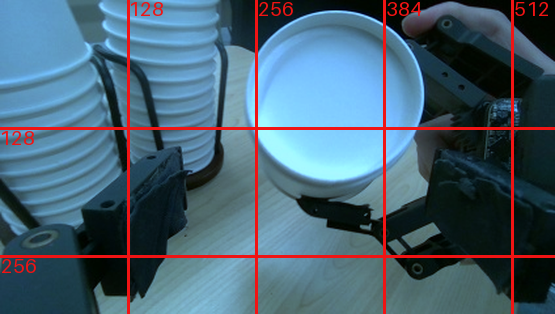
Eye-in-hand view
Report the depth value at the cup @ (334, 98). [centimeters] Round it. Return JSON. {"result_cm": 12}
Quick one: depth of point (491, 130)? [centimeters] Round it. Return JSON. {"result_cm": 13}
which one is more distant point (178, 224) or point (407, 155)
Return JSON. {"result": "point (407, 155)"}
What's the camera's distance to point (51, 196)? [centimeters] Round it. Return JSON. {"result_cm": 19}
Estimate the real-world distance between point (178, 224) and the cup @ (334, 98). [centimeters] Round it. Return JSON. {"result_cm": 8}
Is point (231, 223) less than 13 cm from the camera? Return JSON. {"result": false}
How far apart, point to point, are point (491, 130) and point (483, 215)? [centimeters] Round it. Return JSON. {"result_cm": 7}
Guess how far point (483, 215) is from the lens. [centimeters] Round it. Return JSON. {"result_cm": 7}
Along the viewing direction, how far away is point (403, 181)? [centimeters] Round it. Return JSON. {"result_cm": 34}
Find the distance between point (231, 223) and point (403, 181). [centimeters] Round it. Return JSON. {"result_cm": 21}
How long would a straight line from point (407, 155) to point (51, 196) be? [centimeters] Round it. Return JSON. {"result_cm": 38}
